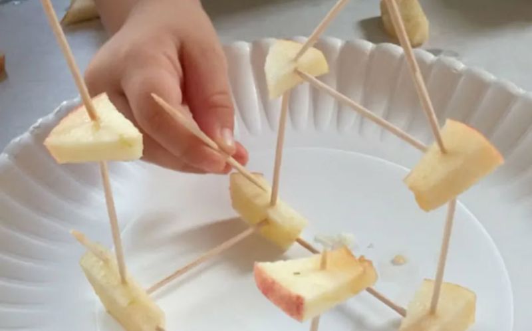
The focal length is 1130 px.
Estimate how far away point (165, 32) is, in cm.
45.3
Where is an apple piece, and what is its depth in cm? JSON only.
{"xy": [314, 282], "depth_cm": 33.4}
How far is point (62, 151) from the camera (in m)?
0.326
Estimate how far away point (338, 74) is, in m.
0.500
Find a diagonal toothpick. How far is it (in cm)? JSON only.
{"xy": [363, 110], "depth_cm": 34.9}
